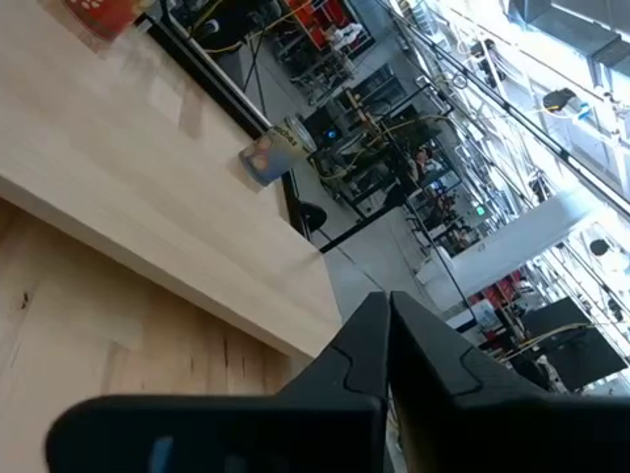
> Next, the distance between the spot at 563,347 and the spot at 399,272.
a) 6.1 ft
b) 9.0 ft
a)
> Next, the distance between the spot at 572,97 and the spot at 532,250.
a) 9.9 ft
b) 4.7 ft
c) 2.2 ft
b)
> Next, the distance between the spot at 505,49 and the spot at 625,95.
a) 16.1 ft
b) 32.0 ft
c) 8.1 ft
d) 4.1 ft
d)
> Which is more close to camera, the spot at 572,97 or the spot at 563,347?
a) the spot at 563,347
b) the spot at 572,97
a)
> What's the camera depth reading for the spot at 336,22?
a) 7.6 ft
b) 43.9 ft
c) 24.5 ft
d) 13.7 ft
d)
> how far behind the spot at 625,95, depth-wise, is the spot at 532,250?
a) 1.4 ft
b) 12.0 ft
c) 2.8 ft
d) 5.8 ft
c)
